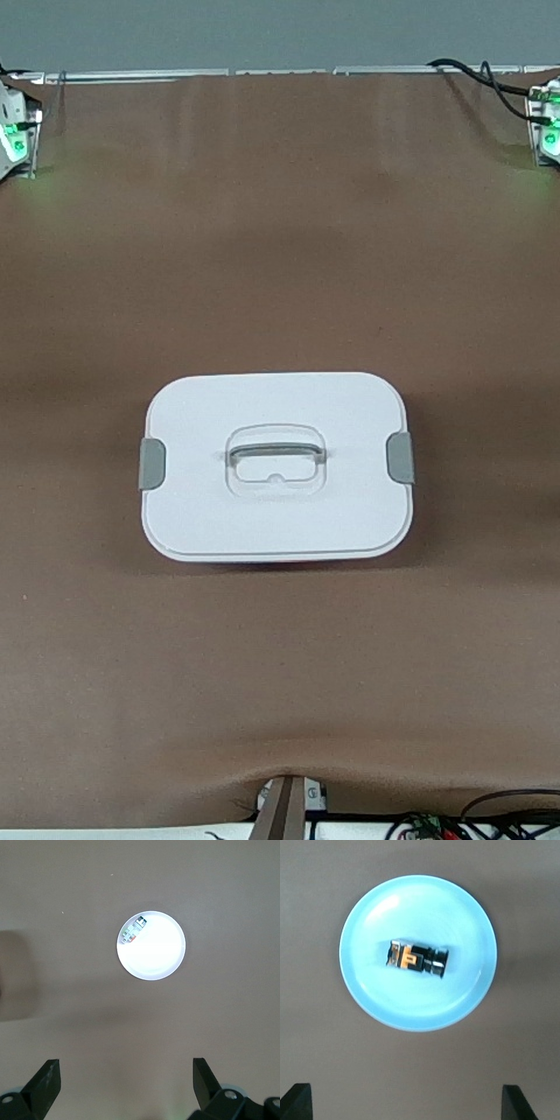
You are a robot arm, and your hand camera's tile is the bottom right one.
Tell me whether the switch seen at 417,957 is above or below the gripper axis in the wrist view, and how far. In cm, please. Number only. Use signs: + is down. Answer: -7.0
Is 40 centimetres more than the distance from the fingertips to the plate seen at 407,1014? Answer: yep
